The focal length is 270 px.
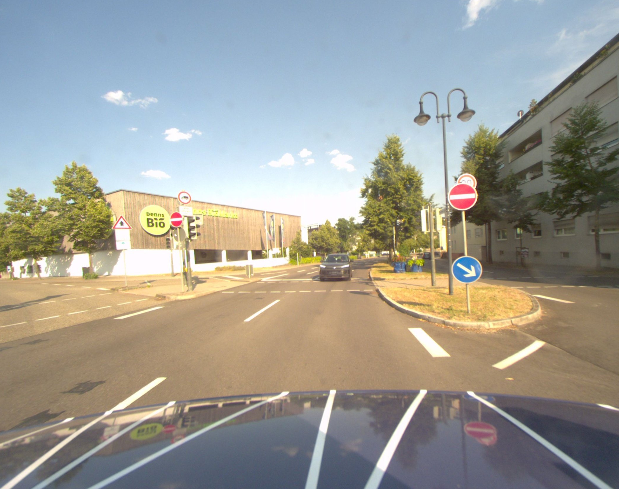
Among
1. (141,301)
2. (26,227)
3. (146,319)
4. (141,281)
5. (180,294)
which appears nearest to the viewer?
(146,319)

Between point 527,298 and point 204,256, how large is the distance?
127 ft

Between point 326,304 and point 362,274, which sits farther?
point 362,274

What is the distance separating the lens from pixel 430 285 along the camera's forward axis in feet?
40.6

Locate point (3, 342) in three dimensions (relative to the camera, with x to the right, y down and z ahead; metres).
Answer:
(-6.45, 2.11, 6.24)

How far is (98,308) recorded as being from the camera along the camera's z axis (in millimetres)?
9982

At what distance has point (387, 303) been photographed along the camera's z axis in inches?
316

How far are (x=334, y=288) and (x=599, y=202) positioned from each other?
53.7 feet

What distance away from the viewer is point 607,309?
6314 millimetres

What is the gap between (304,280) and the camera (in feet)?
57.6

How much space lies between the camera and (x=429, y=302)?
7867 mm

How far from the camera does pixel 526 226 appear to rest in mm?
21010

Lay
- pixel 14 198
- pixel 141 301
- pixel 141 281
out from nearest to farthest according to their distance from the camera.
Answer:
pixel 141 301 → pixel 141 281 → pixel 14 198

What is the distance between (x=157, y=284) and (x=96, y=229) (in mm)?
9517

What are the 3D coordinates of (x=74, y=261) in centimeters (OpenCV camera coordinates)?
(-2651, 203, 3316)

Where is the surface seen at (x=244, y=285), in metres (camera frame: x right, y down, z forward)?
(-3.58, 2.36, 15.41)

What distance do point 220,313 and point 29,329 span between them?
4.44 meters

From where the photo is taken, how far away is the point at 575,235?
18.6m

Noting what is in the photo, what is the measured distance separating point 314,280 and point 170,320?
35.5ft

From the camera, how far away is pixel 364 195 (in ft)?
82.9

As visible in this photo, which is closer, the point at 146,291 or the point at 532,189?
the point at 146,291

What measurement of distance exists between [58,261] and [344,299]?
133ft

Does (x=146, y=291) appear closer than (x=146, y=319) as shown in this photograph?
No
